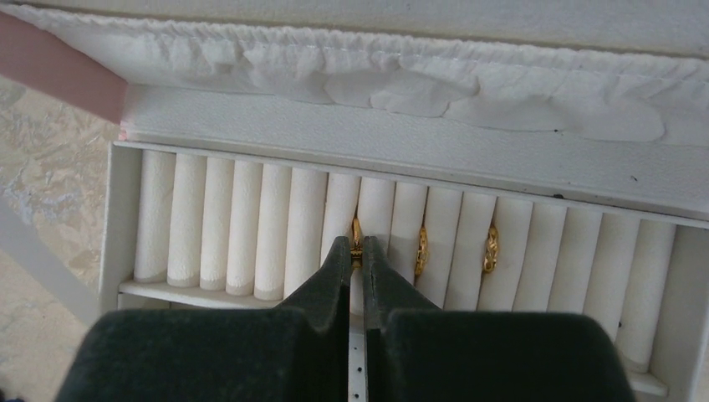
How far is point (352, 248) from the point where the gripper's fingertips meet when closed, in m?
0.014

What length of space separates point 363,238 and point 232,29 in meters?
0.085

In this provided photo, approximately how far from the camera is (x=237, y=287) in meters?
0.155

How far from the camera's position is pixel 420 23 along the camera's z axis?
0.080m

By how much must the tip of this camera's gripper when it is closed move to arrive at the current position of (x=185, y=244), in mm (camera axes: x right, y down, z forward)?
(-75, 1, 8)

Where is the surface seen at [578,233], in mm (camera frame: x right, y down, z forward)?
(84, 10, 139)

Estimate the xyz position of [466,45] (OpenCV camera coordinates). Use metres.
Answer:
(0.023, -0.036, 0.080)

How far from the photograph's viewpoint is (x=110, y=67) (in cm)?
12.5

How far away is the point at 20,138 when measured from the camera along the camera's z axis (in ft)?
0.792

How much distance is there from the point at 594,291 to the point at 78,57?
0.202 meters

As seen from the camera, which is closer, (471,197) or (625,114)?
(625,114)

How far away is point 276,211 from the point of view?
0.500 feet

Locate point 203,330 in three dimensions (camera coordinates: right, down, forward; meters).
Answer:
(-0.014, 0.011, 0.033)

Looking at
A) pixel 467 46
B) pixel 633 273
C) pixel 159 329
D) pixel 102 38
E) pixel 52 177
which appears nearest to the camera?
pixel 159 329

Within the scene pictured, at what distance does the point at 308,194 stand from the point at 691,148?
0.441 ft

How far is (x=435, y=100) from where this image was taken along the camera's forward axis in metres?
0.111

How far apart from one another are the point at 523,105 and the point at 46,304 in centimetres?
32.0

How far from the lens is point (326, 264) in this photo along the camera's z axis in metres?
0.111

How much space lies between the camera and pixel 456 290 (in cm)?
14.6

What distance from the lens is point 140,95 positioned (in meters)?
0.141

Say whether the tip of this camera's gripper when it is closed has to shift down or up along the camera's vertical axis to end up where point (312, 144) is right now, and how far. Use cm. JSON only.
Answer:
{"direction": "up", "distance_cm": 3.8}

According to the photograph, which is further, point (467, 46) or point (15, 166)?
point (15, 166)

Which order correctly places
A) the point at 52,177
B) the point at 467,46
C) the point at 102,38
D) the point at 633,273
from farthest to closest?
the point at 52,177
the point at 633,273
the point at 102,38
the point at 467,46

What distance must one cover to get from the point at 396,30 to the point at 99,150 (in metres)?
0.236

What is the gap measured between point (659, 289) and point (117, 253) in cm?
21.5

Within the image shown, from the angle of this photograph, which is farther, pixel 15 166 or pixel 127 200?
pixel 15 166

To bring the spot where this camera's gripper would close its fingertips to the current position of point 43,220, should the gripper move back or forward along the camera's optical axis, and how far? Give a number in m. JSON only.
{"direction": "forward", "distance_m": 0.095}
